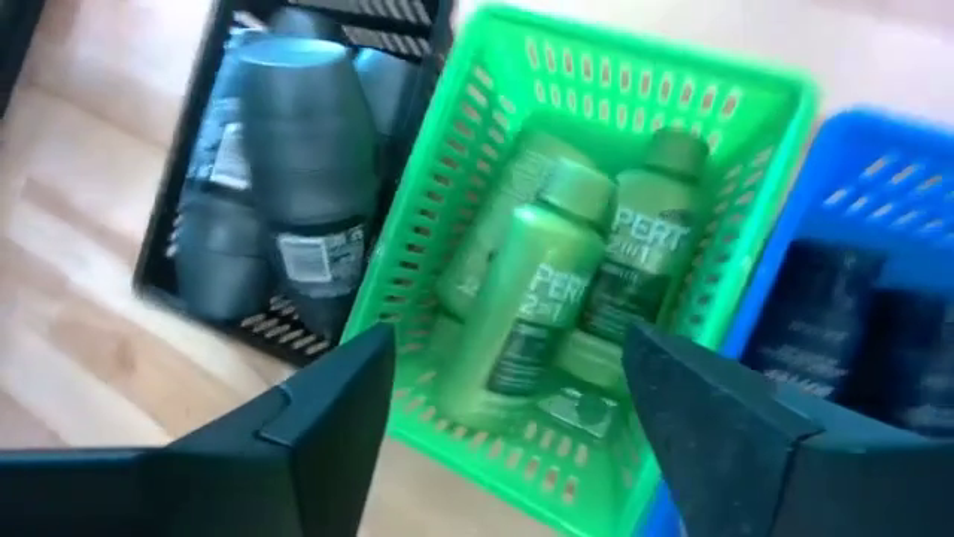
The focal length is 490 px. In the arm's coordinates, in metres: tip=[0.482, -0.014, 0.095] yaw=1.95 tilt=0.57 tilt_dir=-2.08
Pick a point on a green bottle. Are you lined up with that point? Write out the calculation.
Green bottle: at (528, 303)
Spot straight below the gripper: (585, 330)
Offset right in the image ≈ -0.013 m
Offset up in the image ≈ 0.011 m
Image right, in the arm's axes = (cos(yaw), sin(yaw)) = (cos(1.95), sin(1.95)) = (-0.370, 0.929)
Image up, in the arm's axes = (-sin(yaw), cos(yaw)) = (-0.929, -0.370)
Move = offset right · image right + offset up · image up = -0.013 · (-0.370, 0.929) + 0.011 · (-0.929, -0.370) = (-0.005, -0.016) m
Goal = tip + move = (0.482, -0.014) + (-0.005, -0.016) = (0.477, -0.030) m
Distance to move = √((-0.005)² + (-0.016)²) = 0.017 m
Lined up (within 0.02 m)? 0.017 < 0.02, so yes
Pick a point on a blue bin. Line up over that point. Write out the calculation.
Blue bin: at (872, 193)
Spot straight below the gripper: (585, 330)
Offset right in the image ≈ 0.094 m
Offset up in the image ≈ 0.046 m
Image right, in the arm's axes = (cos(yaw), sin(yaw)) = (cos(1.95), sin(1.95)) = (-0.370, 0.929)
Image up, in the arm's axes = (-sin(yaw), cos(yaw)) = (-0.929, -0.370)
Move = offset right · image right + offset up · image up = 0.094 · (-0.370, 0.929) + 0.046 · (-0.929, -0.370) = (-0.078, 0.070) m
Goal = tip + move = (0.482, -0.014) + (-0.078, 0.070) = (0.404, 0.056) m
Distance to move = √((-0.078)² + 0.070²) = 0.105 m
Lined up already (within 0.02 m)? 0.105 ≥ 0.02, so no
